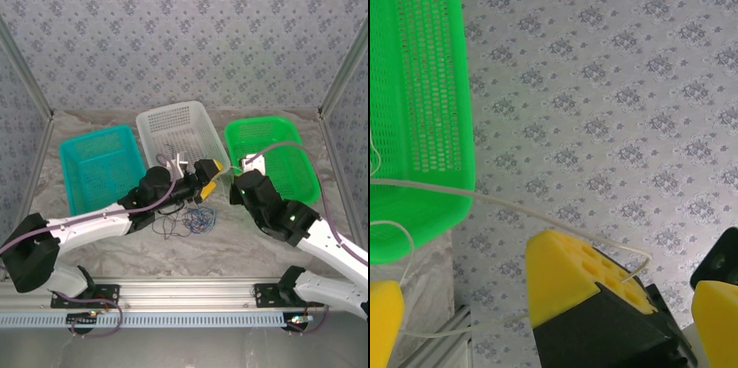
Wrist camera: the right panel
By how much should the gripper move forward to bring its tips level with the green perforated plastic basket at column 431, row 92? About 0.376 m, forward only.
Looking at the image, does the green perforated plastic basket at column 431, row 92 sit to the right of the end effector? No.
